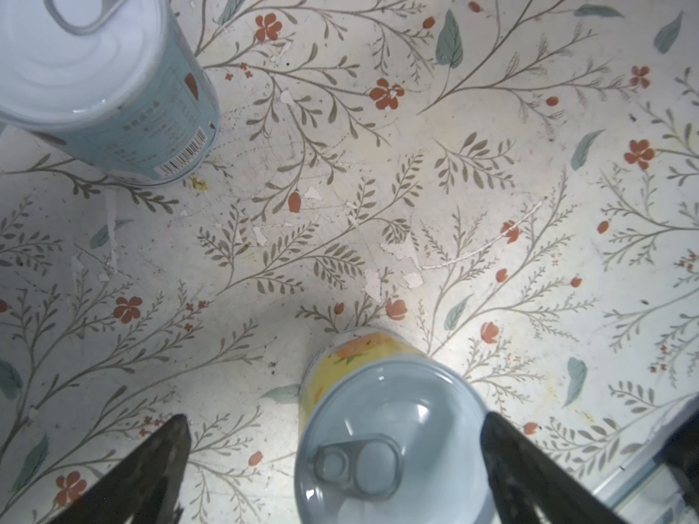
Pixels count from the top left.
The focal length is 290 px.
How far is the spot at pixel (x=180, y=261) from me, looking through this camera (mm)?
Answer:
~152 millimetres
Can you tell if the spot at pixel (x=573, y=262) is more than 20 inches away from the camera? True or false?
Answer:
false
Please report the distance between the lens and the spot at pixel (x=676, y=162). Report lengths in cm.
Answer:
~19.7 centimetres
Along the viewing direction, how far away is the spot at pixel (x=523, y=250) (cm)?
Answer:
~18.0 centimetres
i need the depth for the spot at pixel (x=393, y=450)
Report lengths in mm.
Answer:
~105 millimetres
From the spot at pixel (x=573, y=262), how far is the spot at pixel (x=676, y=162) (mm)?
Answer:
~93 millimetres
